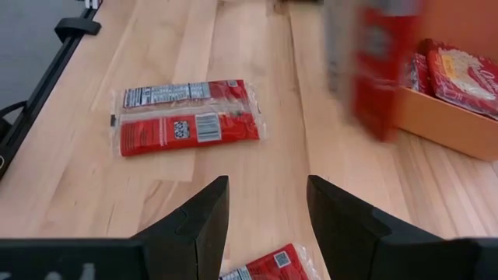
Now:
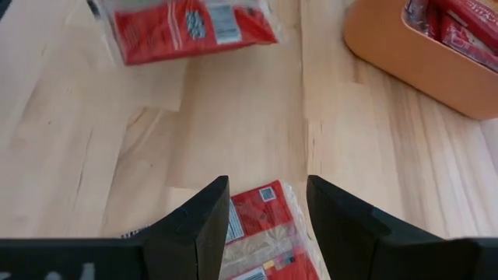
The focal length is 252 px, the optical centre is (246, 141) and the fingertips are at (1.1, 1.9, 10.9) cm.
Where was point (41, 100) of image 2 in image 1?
[70, 181]
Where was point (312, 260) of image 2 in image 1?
out of view
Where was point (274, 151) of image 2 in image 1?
[284, 212]
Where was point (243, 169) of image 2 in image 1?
[256, 235]
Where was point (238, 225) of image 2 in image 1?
out of view
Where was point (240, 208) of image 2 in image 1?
[256, 276]
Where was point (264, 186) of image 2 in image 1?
[278, 250]
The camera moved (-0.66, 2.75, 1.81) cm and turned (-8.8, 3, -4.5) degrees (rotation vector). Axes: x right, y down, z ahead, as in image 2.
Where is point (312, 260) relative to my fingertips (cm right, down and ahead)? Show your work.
Match in image 1: out of view, so can't triangulate
Depth ≈ 23.3 cm
Right of the camera = (x − centre x) × depth ÷ focal length = (312 − 246) × 23.3 ÷ 252 = 6.1 cm
Down from the camera = (y − centre y) × depth ÷ focal length = (260 − 141) × 23.3 ÷ 252 = 11.0 cm
Offset = (right, down, depth) − fingertips = (6.1, 11.0, 23.3) − (1.1, 1.9, 10.9) = (5.0, 9.1, 12.4) cm
Between the fingers? no
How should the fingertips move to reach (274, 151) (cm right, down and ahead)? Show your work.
Match in image 1: (284, 212)
Lens distortion: small
Corrected for the turn = (284, 212) rotated by (8.8, -3, 4.5) degrees = (266, 174)
Parallax in y = 174 − 151 = 23 px
Pixels from centre = 174 − 141 = 33 px
Depth = (focal length × move down − pixels from centre × move ahead) ÷ parallax = (252 × 2.75 − 33 × 1.81) ÷ 23 = (693 − 59.73) ÷ 23 = 633.27 ÷ 23 = 27.5 cm
Right of the camera = (x − centre x) × depth ÷ focal length = (274 − 246) × 27.5 ÷ 252 = 3.1 cm
Down from the camera = (y − centre y) × depth ÷ focal length = (151 − 141) × 27.5 ÷ 252 = 1.1 cm
Offset = (right, down, depth) − fingertips = (3.1, 1.1, 27.5) − (1.1, 1.9, 10.9) = (2.0, -0.8, 16.6) cm
Between the fingers? no
